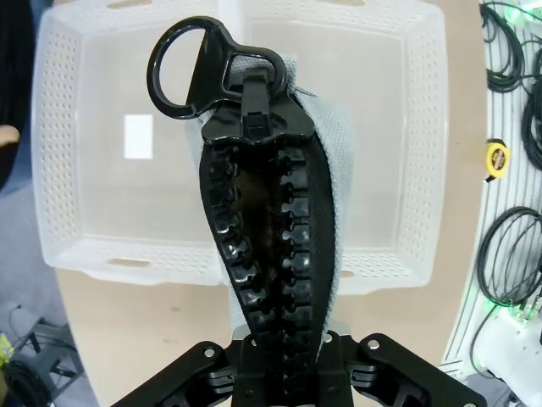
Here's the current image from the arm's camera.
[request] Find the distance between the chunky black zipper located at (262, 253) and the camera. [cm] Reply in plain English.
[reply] Looks like 9.7 centimeters.
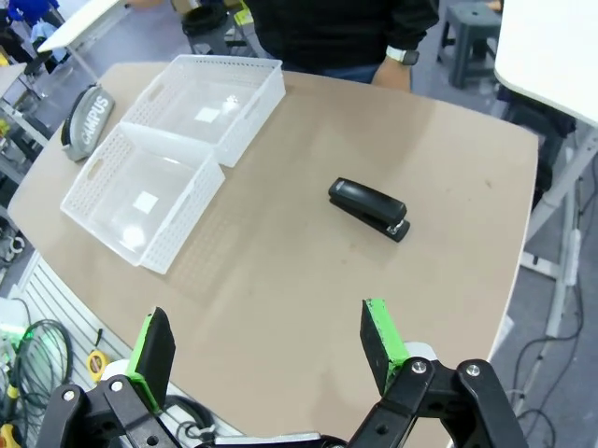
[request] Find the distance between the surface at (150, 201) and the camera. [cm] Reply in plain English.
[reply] Looks like 57.7 centimeters.
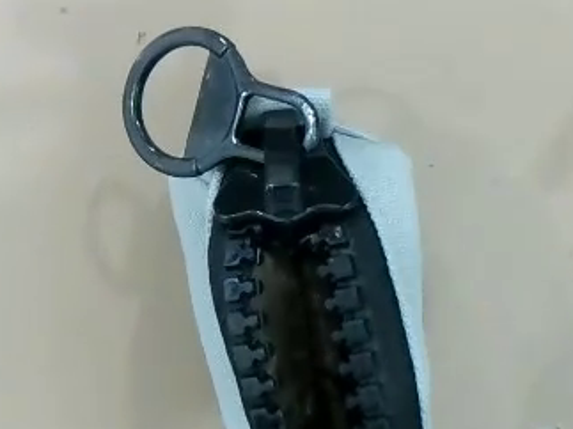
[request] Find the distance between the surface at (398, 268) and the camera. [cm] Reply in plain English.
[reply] Looks like 15.5 centimeters.
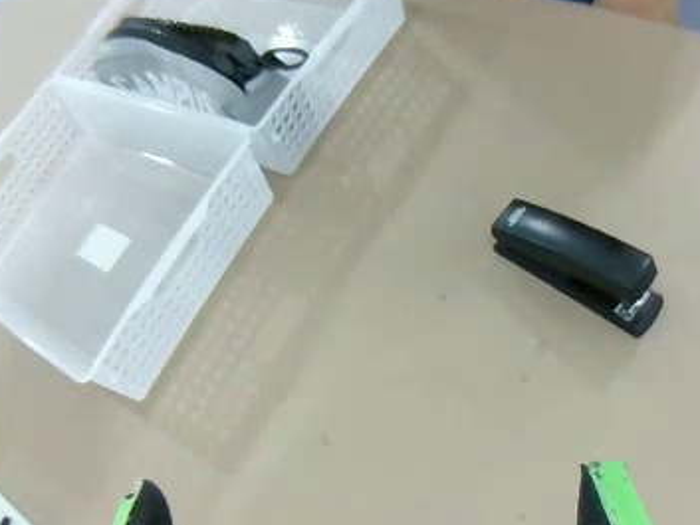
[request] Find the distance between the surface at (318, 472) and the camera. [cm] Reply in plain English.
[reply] Looks like 45.1 centimeters.
